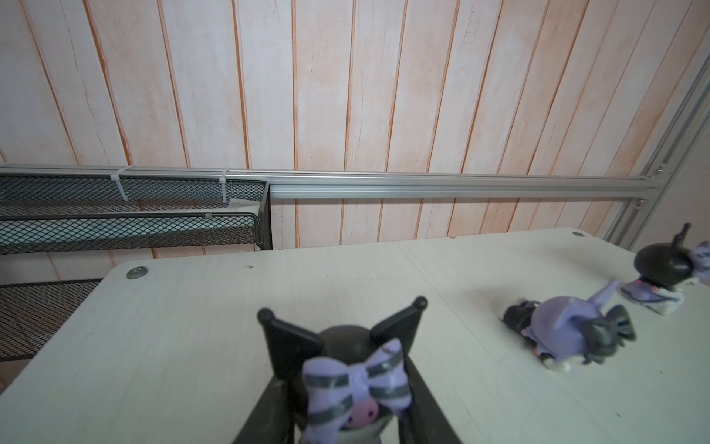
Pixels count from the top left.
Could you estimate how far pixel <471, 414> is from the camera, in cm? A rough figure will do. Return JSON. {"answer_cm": 11}
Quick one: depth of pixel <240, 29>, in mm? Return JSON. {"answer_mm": 287}
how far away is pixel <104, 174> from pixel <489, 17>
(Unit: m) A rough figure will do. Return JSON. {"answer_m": 0.52}
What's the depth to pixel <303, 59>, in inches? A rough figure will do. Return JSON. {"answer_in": 12}
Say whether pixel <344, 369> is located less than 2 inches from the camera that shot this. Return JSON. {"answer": false}
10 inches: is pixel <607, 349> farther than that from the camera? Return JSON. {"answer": false}
